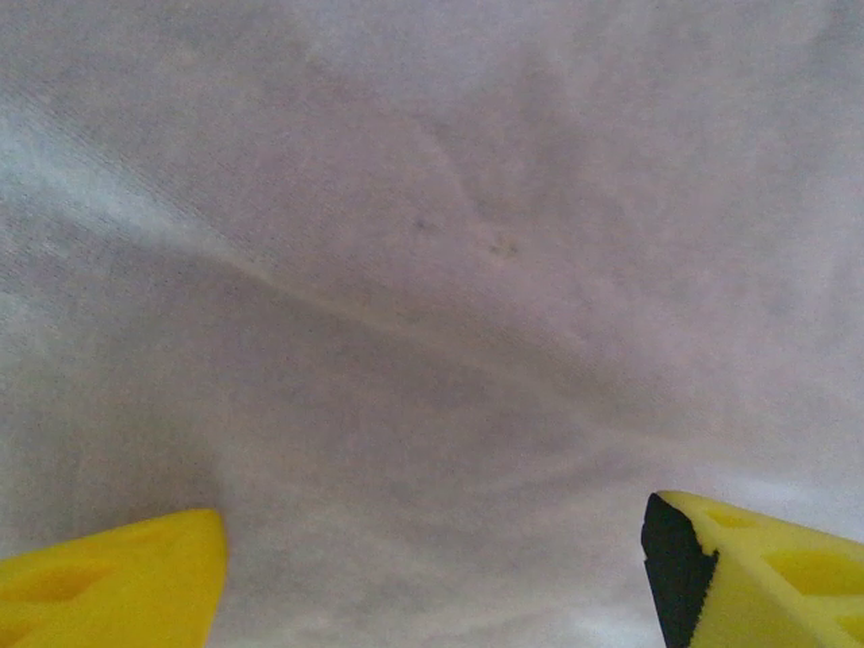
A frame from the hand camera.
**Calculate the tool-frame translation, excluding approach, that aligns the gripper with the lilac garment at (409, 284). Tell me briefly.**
Move the gripper 4 millimeters left and 39 millimeters up.

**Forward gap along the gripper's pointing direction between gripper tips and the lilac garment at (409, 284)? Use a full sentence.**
The fingertips would come level with the lilac garment at (409, 284) after a forward move of 16 millimeters.

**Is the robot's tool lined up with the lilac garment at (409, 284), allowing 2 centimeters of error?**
No

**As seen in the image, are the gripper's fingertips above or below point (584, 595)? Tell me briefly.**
The gripper's fingertips appear above point (584, 595) in the image.

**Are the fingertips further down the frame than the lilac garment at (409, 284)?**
Yes.

